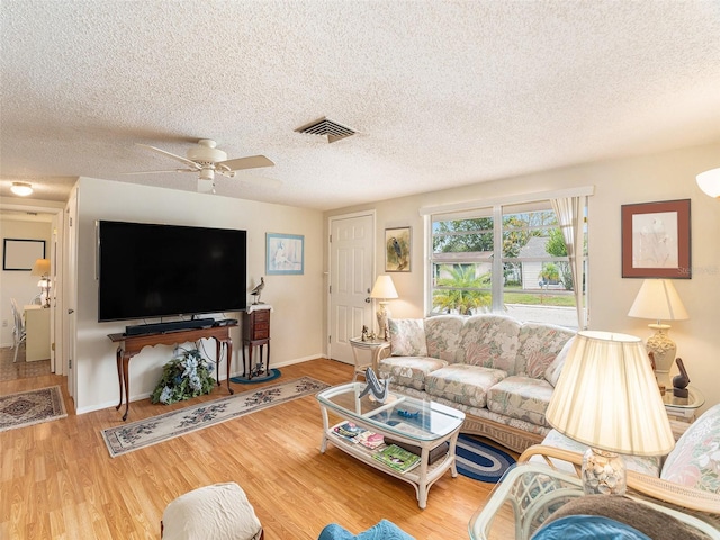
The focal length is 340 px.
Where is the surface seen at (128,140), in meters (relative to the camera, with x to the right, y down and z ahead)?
(-1.68, -0.95, 2.50)

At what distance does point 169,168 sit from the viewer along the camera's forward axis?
10.4 ft

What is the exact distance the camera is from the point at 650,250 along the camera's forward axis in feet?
9.12

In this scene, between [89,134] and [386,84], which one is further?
[89,134]

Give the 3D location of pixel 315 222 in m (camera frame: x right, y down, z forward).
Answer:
(-0.72, -0.77, 5.55)

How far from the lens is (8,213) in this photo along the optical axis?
548cm

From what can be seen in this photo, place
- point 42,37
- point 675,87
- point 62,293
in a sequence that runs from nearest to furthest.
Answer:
point 42,37, point 675,87, point 62,293

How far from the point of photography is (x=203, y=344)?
427 cm

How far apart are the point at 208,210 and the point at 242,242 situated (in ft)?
2.02

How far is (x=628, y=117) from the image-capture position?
214cm

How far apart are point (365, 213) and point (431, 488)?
11.6 ft

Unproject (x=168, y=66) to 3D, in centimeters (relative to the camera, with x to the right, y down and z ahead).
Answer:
(-91, -96, 162)

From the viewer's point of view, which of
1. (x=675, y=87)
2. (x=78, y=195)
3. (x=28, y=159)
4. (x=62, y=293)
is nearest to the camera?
(x=675, y=87)

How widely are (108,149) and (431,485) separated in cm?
343

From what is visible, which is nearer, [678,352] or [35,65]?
[35,65]

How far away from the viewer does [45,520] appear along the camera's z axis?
77.4 inches

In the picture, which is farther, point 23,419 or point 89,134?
point 23,419

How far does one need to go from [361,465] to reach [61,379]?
4263mm

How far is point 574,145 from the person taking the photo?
8.66ft

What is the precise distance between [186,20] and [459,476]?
9.77ft

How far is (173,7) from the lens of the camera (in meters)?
1.24

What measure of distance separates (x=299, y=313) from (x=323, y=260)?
954 millimetres

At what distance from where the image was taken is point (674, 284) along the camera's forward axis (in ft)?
8.82
